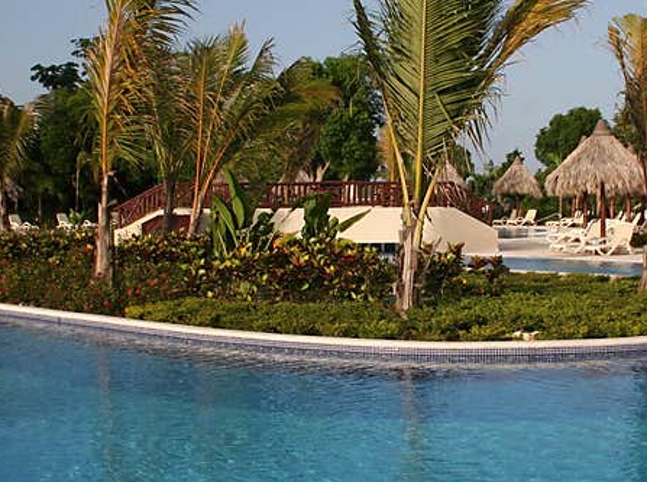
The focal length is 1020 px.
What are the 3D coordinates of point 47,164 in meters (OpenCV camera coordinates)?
(-11.59, -3.20, 43.72)

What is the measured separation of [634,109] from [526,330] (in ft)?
17.3

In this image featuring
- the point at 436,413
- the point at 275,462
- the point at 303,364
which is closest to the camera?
the point at 275,462

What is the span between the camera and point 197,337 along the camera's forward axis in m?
13.1

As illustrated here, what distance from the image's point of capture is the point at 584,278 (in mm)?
17822

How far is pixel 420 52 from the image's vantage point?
40.0ft

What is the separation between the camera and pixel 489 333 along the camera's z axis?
1180cm

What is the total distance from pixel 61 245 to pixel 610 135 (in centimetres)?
2075

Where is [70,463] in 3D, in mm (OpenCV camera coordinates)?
(-1857, 1641, 7544)

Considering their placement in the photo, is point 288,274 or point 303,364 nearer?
point 303,364

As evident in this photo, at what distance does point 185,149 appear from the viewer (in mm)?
20638

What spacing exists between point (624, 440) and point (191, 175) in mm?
17468

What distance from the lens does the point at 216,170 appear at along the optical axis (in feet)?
67.0

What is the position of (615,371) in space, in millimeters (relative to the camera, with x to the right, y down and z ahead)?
(3120, 1390, 10632)

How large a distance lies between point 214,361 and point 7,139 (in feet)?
96.9

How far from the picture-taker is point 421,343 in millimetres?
11511

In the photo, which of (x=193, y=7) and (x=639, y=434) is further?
(x=193, y=7)

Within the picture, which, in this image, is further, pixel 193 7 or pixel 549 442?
pixel 193 7

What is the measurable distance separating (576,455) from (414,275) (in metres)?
5.97

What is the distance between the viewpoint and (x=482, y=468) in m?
7.19

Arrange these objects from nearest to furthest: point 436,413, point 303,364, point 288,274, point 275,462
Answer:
point 275,462
point 436,413
point 303,364
point 288,274

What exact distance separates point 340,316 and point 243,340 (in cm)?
125

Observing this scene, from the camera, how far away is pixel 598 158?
106 feet
